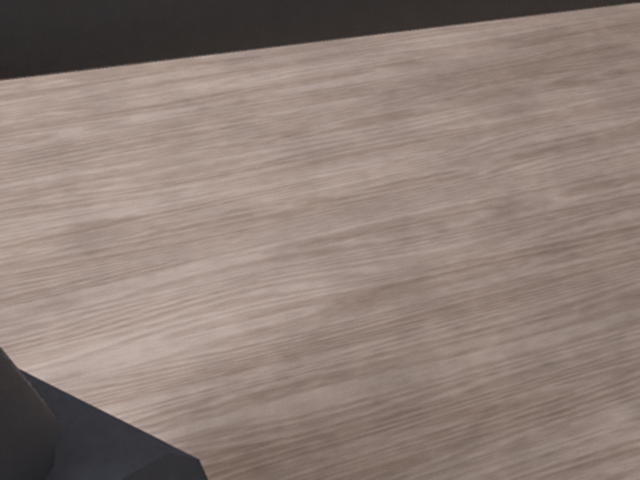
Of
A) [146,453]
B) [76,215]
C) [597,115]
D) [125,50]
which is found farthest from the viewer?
[597,115]

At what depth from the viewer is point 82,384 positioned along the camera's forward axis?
0.49 m

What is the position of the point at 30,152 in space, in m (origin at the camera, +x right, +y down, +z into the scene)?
(-0.201, -0.061, 0.664)

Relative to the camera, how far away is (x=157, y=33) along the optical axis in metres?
0.18

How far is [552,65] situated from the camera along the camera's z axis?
769 millimetres

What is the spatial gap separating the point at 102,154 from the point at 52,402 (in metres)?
0.39

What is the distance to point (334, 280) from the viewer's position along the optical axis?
0.55 metres

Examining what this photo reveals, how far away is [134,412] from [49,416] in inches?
7.92

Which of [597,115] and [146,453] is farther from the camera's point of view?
[597,115]

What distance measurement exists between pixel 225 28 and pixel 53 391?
0.17m

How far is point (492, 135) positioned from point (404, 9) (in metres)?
0.48

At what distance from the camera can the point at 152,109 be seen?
2.334ft

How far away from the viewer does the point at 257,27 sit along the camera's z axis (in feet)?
0.64

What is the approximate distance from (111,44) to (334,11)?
1.95 inches

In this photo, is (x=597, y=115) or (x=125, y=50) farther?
(x=597, y=115)

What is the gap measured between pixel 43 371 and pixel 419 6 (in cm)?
34.7

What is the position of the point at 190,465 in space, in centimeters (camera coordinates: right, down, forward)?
(-4.0, 7.0, 29.8)

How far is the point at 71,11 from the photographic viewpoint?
0.16 meters

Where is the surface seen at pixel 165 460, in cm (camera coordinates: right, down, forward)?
(-4.6, 6.5, 28.3)

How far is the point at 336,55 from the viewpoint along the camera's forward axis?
78.3 centimetres

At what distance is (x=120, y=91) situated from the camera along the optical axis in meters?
0.73

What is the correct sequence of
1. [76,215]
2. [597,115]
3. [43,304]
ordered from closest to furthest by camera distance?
[43,304] < [76,215] < [597,115]

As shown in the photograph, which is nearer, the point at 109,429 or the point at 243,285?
the point at 109,429
